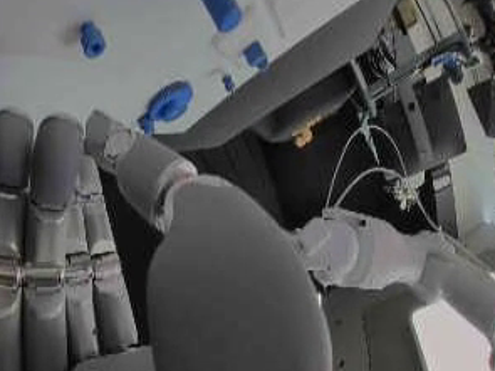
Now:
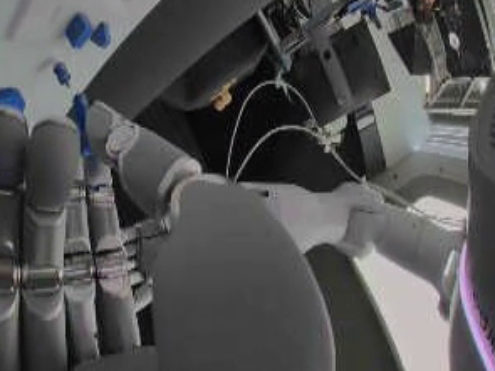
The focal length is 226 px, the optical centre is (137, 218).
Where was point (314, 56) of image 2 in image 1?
[398, 106]
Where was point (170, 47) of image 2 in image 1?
[285, 81]
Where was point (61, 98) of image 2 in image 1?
[207, 104]
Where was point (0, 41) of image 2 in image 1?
[208, 43]
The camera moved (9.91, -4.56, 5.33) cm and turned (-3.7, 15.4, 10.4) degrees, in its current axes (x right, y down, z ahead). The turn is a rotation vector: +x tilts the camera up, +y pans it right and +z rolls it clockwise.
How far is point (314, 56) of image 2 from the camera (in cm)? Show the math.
Match in image 1: (398, 106)
Lens distortion: too large to triangulate
Depth ≈ 75.4 cm
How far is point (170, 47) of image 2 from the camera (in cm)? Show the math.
Match in image 1: (285, 81)
Lens distortion: too large to triangulate
Depth ≈ 40.6 cm
